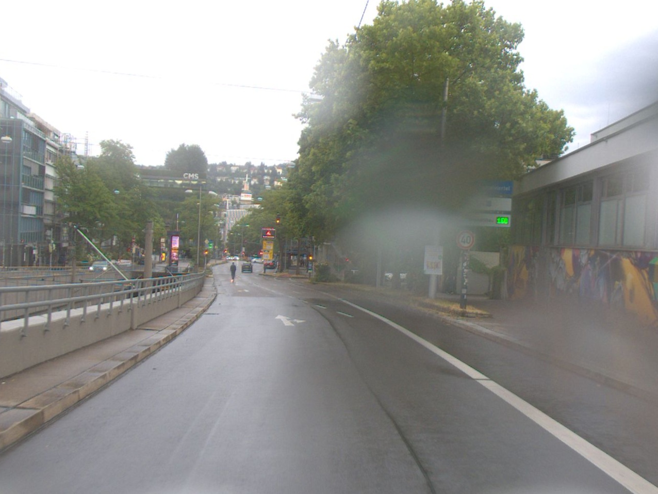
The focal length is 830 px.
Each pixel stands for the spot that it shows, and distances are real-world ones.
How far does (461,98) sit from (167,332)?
2089cm

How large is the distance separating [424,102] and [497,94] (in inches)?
231

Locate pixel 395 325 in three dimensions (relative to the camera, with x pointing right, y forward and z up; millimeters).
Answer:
(1847, 22898, -2071)

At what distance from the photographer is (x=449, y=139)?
40.5 metres

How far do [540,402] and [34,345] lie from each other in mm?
6317

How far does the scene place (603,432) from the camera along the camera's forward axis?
793 cm

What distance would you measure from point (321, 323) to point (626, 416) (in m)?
14.4

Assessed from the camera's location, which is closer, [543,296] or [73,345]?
[73,345]

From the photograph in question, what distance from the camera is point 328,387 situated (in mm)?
10757

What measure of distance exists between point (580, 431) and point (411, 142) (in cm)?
2588

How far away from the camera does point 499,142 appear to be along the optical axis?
35.0 m

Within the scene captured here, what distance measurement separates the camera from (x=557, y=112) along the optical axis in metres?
35.1

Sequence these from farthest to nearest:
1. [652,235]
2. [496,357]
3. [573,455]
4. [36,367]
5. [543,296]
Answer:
1. [543,296]
2. [652,235]
3. [496,357]
4. [36,367]
5. [573,455]

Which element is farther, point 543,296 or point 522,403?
point 543,296

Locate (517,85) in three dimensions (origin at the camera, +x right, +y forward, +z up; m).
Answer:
(8.31, 36.67, 6.75)

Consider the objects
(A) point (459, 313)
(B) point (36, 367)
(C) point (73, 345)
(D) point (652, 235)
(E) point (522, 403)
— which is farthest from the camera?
(A) point (459, 313)

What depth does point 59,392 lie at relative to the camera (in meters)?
8.85

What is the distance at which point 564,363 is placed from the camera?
14.0m

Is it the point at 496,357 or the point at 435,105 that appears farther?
the point at 435,105

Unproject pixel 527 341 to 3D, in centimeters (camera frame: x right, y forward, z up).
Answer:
(404, 1692, -185)

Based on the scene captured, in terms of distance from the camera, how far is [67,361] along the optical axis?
11543 millimetres

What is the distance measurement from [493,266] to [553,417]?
159 ft

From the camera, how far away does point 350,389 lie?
34.9 feet
